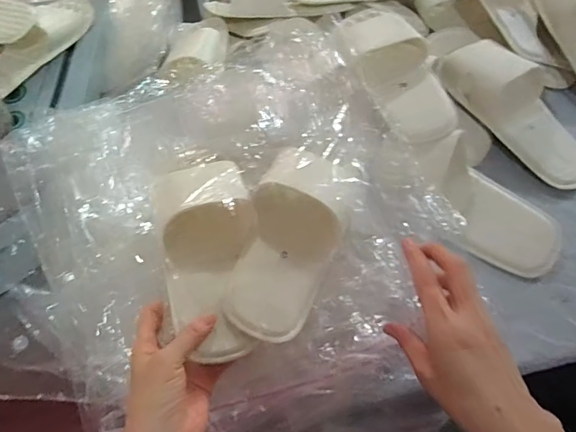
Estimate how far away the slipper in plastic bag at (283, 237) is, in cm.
45.2
